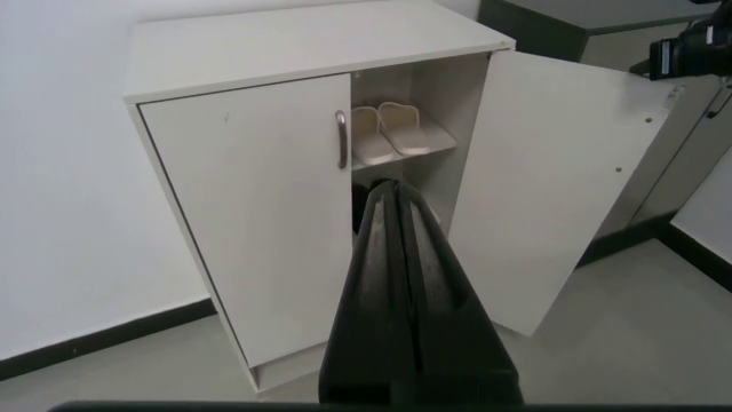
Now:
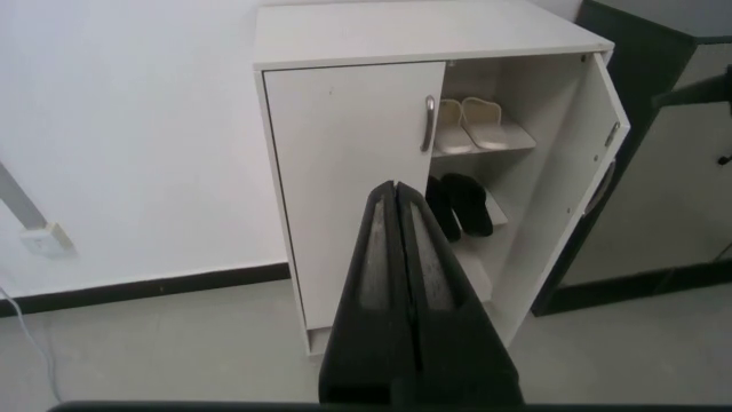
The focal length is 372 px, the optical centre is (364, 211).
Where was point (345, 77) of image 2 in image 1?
[240, 100]
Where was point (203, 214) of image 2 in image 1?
[111, 259]
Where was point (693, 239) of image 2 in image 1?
[609, 211]
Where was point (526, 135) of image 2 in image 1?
[447, 135]
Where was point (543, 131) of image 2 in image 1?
[462, 129]
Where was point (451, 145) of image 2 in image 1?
[371, 156]
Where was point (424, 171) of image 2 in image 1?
[347, 185]
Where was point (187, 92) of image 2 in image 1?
[63, 127]
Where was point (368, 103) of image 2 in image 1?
[272, 125]
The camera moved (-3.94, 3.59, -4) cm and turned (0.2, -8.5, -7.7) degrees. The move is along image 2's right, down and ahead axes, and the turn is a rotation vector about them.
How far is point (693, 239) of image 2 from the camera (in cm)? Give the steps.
Match in image 1: (609, 211)
Lens distortion: small
Without the rotation = (609, 211) rotated by (-0.2, 8.5, 7.7) degrees = (695, 253)
Disparity in y = 253 - 239 = 14 px
Pixels from centre = 253 - 211 = 42 px
Depth = (focal length * move down - pixels from centre * move ahead) / disparity = (372 * 3.59 - 42 * (-4)) / 14 = (1335.48 - (-168)) / 14 = 1503.48 / 14 = 107.4 cm
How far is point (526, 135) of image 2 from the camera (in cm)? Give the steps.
Match in image 1: (447, 135)
Lens distortion: small
Without the rotation = (447, 135) rotated by (-0.2, 8.5, 7.7) degrees = (517, 149)
Disparity in y = 149 - 135 = 14 px
Pixels from centre = 149 - 211 = -62 px
Depth = (focal length * move down - pixels from centre * move ahead) / disparity = (372 * 3.59 - (-62) * (-4)) / 14 = (1335.48 - 248) / 14 = 1087.48 / 14 = 77.7 cm
